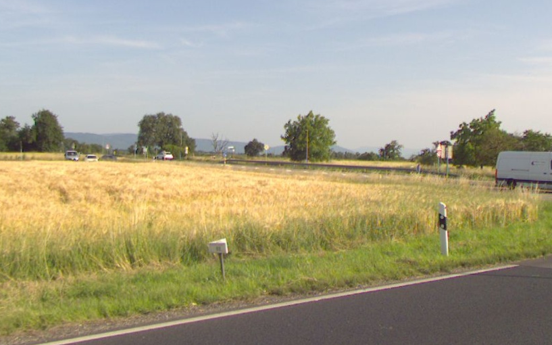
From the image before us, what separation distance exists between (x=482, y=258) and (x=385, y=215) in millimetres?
5118

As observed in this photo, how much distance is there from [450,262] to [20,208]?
442 inches

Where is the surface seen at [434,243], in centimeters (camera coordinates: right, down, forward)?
(325, 141, 1402)

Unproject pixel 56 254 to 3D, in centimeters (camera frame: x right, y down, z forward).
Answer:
(-329, 118, 989)

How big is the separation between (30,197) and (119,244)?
8.88 meters

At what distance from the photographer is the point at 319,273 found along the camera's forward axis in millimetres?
9112

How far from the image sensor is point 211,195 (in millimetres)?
22233

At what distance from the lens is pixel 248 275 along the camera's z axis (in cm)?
914

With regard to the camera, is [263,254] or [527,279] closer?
[527,279]

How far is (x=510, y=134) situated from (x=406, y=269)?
71.7 m

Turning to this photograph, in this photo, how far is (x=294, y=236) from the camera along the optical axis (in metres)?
13.2

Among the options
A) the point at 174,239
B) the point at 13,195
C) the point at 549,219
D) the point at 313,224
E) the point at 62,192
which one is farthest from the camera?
the point at 62,192

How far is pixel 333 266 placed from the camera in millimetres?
9882

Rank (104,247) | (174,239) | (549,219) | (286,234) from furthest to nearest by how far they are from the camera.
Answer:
(549,219) > (286,234) > (174,239) > (104,247)

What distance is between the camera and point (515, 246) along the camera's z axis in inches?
509

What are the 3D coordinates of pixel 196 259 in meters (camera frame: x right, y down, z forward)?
(-1.38, 1.45, 11.54)

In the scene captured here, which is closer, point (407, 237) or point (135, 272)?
point (135, 272)

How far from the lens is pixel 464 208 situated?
60.8 feet

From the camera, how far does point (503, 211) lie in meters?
19.8

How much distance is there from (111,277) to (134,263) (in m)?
1.60

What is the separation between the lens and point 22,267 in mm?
9304

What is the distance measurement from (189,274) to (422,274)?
134 inches

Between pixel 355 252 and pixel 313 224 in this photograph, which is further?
pixel 313 224
